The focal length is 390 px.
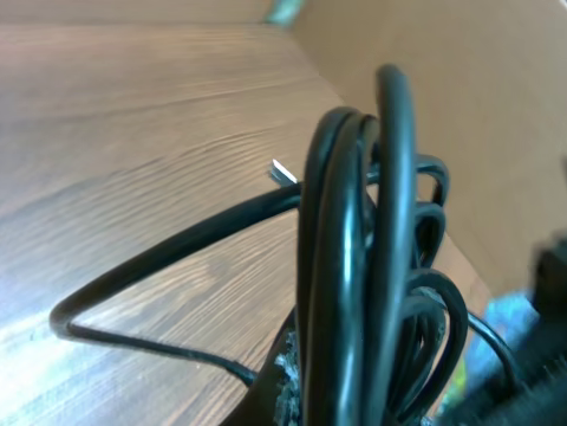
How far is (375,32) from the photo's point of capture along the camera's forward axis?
2.583ft

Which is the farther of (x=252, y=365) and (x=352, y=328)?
(x=252, y=365)

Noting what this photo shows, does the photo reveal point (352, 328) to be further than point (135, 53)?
No

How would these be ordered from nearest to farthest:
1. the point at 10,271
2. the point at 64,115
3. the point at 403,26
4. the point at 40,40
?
the point at 10,271, the point at 64,115, the point at 40,40, the point at 403,26

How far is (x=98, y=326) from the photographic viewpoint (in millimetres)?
414

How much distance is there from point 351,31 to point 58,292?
0.733 metres

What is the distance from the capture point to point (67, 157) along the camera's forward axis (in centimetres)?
48.9

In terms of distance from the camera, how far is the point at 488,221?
766mm

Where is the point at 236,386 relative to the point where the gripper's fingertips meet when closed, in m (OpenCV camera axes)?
(-0.061, 0.166, 0.354)

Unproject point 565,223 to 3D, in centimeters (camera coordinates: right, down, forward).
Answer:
(53.0, 1.9, 67.0)

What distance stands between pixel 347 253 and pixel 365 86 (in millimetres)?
851

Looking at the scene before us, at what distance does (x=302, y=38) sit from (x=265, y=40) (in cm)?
11.1

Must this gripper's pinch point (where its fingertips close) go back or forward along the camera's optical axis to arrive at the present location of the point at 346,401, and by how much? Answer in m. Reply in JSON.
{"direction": "back", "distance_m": 0.036}

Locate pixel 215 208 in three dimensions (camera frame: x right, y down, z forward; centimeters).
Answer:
(-9.5, -0.6, 56.0)

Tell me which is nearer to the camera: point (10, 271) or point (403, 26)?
point (10, 271)

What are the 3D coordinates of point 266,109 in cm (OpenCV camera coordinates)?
(-3.0, -19.5, 73.1)

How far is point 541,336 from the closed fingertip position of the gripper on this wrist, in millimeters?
105

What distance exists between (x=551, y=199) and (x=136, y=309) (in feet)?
2.348

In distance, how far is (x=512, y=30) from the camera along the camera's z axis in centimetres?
62.3

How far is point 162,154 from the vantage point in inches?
22.11

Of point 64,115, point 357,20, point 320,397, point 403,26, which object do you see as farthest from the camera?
point 357,20

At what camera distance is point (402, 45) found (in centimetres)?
75.9

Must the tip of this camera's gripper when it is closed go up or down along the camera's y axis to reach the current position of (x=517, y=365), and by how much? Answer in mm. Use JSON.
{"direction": "down", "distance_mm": 25}

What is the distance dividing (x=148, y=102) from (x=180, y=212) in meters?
0.190

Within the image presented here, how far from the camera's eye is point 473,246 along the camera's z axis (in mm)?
808

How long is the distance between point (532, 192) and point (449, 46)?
32.0 centimetres

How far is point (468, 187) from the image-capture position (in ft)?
2.524
